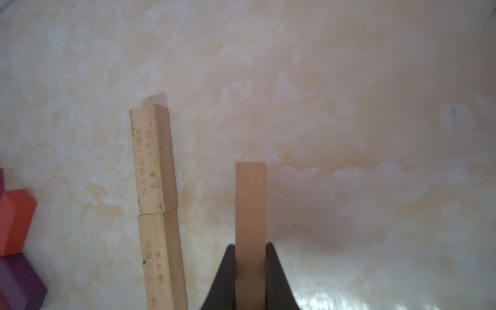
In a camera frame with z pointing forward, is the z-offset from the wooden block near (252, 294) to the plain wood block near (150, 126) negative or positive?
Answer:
positive
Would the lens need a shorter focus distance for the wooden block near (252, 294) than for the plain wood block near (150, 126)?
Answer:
yes
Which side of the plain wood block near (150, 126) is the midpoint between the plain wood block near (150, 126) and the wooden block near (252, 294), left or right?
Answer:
right
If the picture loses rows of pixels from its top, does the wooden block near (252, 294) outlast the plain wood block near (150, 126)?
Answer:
yes
